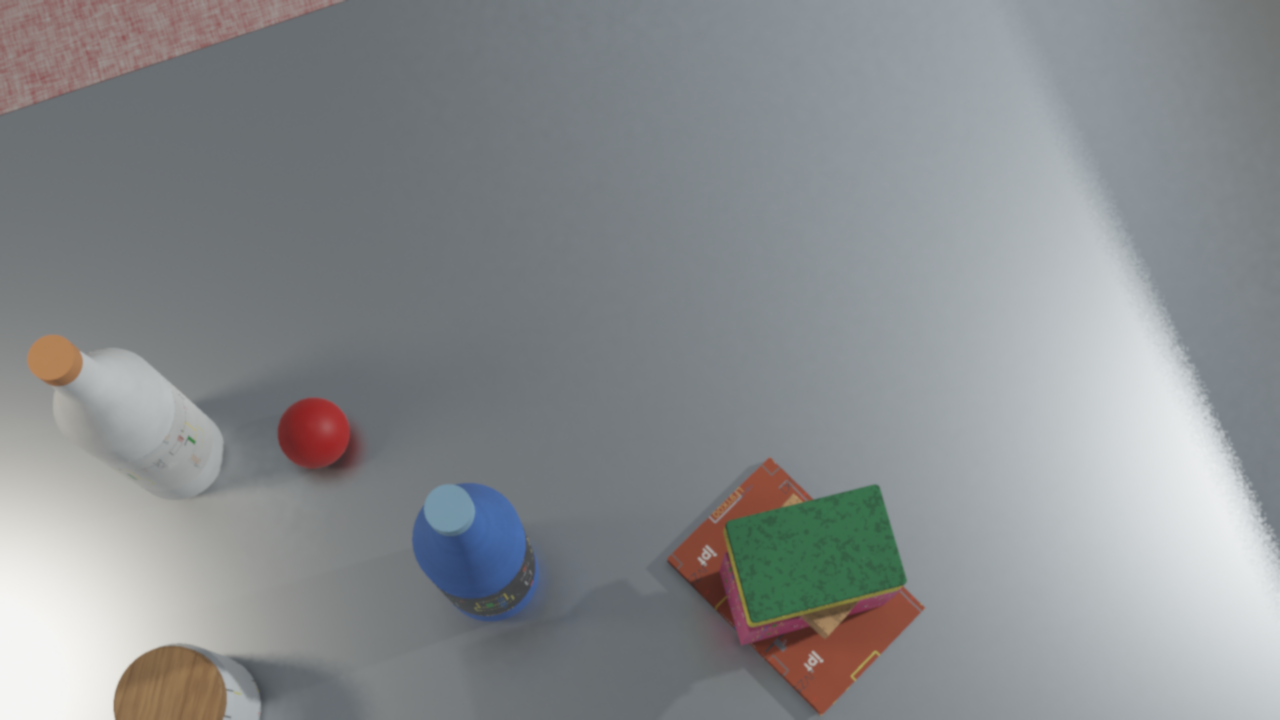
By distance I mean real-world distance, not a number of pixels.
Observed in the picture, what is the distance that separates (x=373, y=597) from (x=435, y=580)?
0.203 m

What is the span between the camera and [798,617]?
1.210m

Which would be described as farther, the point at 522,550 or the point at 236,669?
the point at 236,669

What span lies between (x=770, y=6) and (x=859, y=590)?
1.835ft

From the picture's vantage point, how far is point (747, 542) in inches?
45.96

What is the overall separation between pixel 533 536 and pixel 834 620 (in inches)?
10.83

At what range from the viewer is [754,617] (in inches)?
45.42

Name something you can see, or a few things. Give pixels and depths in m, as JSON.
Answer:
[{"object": "ball", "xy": [313, 432], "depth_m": 1.306}]

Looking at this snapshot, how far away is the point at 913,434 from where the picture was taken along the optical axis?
136.1cm

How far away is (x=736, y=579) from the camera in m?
1.186

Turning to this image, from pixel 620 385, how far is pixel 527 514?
13.0 cm

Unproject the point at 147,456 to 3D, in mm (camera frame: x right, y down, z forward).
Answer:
(-356, 70, 1209)

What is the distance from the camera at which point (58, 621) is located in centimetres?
132.4

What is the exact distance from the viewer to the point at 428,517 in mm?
1041

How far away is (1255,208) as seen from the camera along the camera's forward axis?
1.411 m

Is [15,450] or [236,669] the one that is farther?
[15,450]

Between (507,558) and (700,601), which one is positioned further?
(700,601)

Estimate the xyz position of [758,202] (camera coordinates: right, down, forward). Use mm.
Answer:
(100, -133, 1414)
